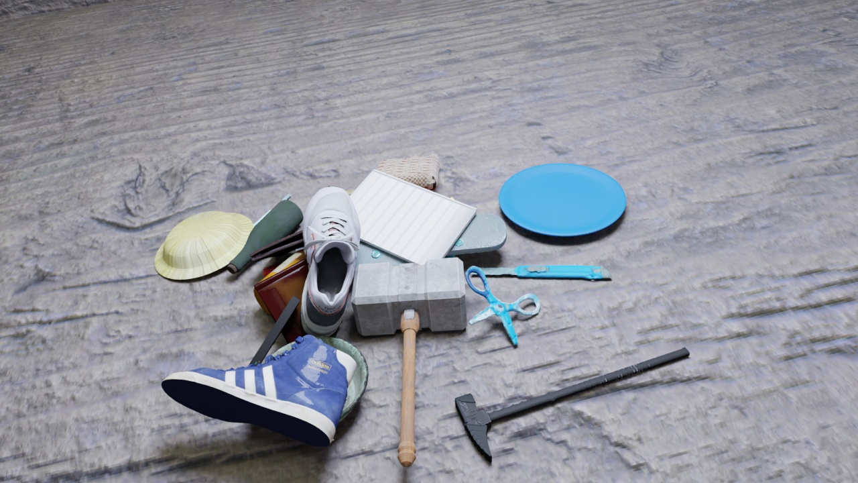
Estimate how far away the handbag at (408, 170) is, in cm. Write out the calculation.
Edges: (378, 164), (436, 186)
Real span across the line of sight ≈ 11.9 cm
Span in the image = √((436 - 378)² + (186 - 164)²) = 62 px
Focal length ≈ 620 px
Depth = focal length · real span / span in the image = 620 · 11.9 / 62 = 119.0 cm
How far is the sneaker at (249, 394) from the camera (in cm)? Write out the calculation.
Edges: (167, 375), (339, 422)
Real span across the line of sight ≈ 22.4 cm
Span in the image = √((339 - 167)² + (422 - 375)²) = 178 px
Depth = focal length · real span / span in the image = 620 · 22.4 / 178 = 78.0 cm
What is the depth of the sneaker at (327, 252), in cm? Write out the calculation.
Edges: (330, 186), (330, 335)
Real span across the line of sight ≈ 21.5 cm
Span in the image = 335 - 186 = 149 px
Depth = focal length · real span / span in the image = 620 · 21.5 / 149 = 89.5 cm
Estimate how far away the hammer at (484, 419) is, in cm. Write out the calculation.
Edges: (455, 406), (689, 355)
Real span across the line of sight ≈ 31.2 cm
Span in the image = √((689 - 455)² + (406 - 355)²) = 239 px
Depth = focal length · real span / span in the image = 620 · 31.2 / 239 = 80.9 cm
